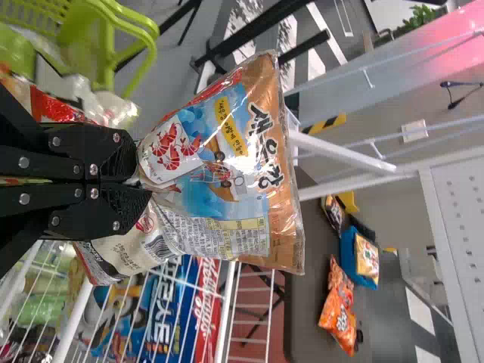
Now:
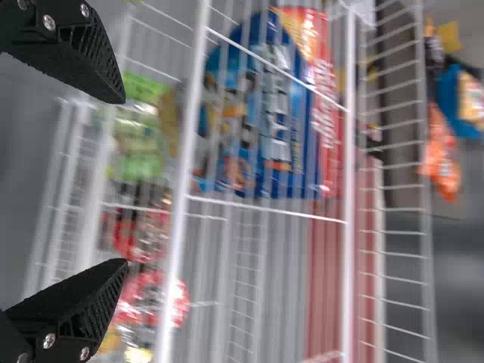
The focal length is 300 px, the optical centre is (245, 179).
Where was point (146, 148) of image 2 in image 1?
[55, 290]
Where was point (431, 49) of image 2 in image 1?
[332, 213]
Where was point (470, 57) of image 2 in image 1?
[367, 218]
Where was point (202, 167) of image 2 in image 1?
[93, 337]
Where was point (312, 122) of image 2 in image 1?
[193, 308]
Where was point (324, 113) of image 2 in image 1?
[204, 300]
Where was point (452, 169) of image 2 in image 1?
[348, 323]
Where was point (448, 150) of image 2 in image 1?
[346, 303]
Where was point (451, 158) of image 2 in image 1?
[349, 311]
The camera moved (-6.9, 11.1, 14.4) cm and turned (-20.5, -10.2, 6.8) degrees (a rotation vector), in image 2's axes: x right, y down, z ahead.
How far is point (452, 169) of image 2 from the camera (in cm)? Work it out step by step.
Match in image 1: (348, 323)
Lens distortion: small
Without the rotation = (348, 323) rotated by (20.5, 10.2, -6.8) degrees = (410, 197)
Shift in x = 410 - 452 = -42 px
Pixels from centre = 410 - 245 = 165 px
Depth = (focal length * move right - pixels from centre * move ahead) / shift = (300 * (-6.9) - 165 * 14.4) / (-42) = (-2070 - 2376) / (-42) = -4446 / (-42) = 105.9 cm
